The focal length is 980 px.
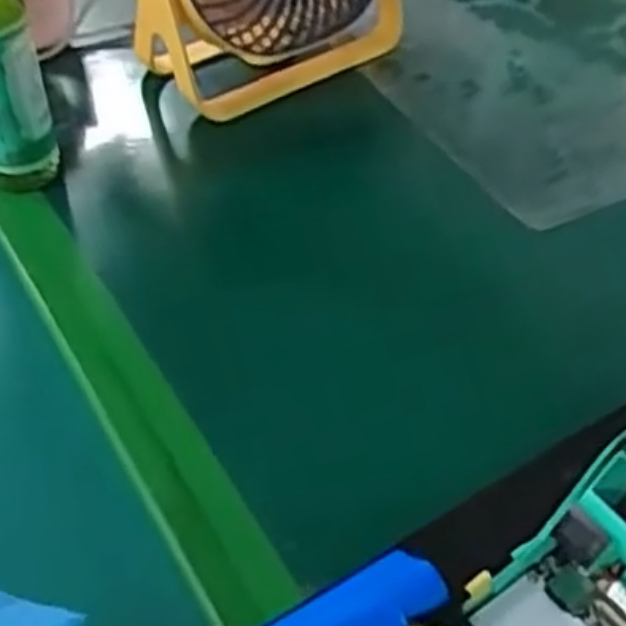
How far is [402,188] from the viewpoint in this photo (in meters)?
0.556

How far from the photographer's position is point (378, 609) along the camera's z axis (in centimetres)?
34.0

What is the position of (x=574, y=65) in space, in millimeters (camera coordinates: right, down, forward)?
(172, -163, 632)

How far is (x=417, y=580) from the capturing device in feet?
1.125

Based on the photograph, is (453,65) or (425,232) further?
(453,65)

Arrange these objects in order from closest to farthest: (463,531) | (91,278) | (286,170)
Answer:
(463,531)
(91,278)
(286,170)

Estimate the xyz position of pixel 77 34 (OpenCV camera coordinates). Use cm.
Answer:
(-15.3, -18.1, 64.1)

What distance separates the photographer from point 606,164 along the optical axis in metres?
0.566

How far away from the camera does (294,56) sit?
23.67 inches

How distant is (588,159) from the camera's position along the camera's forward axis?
572mm

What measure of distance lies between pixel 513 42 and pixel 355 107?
0.433ft

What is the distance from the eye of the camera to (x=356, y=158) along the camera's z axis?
577mm

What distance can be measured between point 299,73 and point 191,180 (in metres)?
0.100

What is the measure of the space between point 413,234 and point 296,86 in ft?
0.440

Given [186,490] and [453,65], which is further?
[453,65]

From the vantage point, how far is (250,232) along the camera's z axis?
0.562 meters

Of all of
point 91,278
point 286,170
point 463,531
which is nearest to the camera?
point 463,531

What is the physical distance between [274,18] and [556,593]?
36.6 centimetres

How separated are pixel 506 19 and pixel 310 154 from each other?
19.0 centimetres

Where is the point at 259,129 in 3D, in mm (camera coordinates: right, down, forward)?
(-32, -110, 588)

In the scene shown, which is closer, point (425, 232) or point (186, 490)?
point (186, 490)

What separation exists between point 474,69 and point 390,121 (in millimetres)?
88

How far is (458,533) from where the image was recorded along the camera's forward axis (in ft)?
1.323
